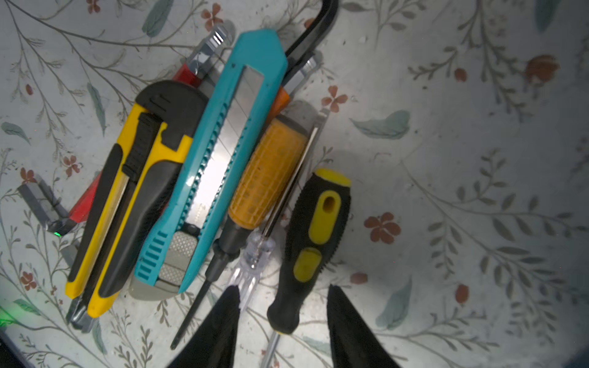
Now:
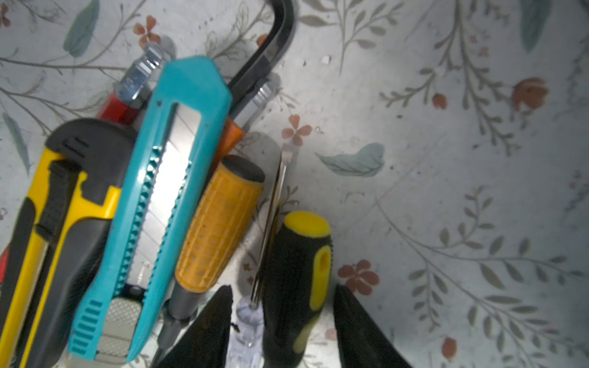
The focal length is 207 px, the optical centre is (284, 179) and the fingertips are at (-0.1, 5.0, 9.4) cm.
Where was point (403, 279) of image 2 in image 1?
[423, 230]
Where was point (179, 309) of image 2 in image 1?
[229, 244]
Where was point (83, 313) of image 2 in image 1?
[150, 243]
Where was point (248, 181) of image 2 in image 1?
[298, 133]
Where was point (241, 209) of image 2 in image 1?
[289, 156]
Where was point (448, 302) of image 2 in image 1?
[462, 252]
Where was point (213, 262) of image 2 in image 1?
[262, 201]
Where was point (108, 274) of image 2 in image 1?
[175, 208]
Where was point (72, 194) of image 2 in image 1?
[154, 140]
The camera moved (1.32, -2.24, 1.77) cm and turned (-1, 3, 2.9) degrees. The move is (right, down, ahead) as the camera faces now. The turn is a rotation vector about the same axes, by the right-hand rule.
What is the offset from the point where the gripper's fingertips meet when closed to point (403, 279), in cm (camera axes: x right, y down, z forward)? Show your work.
In image 1: (423, 230)
Lens distortion: small
With the camera's turn undone = (423, 230) rotated by (1, -3, -2.9) degrees = (410, 218)
Shift in y = 218 - 279 = -61 px
Pixels from centre = 218 - 179 = 39 px
Depth = (focal length * move down - pixels from centre * move ahead) / shift = (207 * (-2.24) - 39 * 1.77) / (-61) = (-463.68 - 69.03) / (-61) = -532.71 / (-61) = 8.7 cm
Right of the camera ~ 5.1 cm
Down from the camera ~ 4.0 cm
From the fingertips = (right, down, depth) - fingertips = (5.1, 4.0, 8.7) - (-0.1, 5.0, 9.4) = (5.2, -1.0, -0.7) cm
Is that point where the fingertips would close? no
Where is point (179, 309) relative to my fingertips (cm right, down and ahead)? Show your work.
In image 1: (229, 244)
Lens distortion: small
With the camera's turn undone = (229, 244) rotated by (1, -3, -2.9) degrees = (221, 244)
Shift in y = 244 - 309 = -65 px
Pixels from centre = 244 - 179 = 65 px
Depth = (focal length * move down - pixels from centre * move ahead) / shift = (207 * (-2.24) - 65 * 1.77) / (-65) = (-463.68 - 115.05) / (-65) = -578.73 / (-65) = 8.9 cm
Right of the camera ~ -4.5 cm
Down from the camera ~ 5.2 cm
From the fingertips = (right, down, depth) - fingertips = (-4.5, 5.2, 8.9) - (-0.1, 5.0, 9.4) = (-4.4, 0.2, -0.5) cm
Is that point where the fingertips would close? maybe
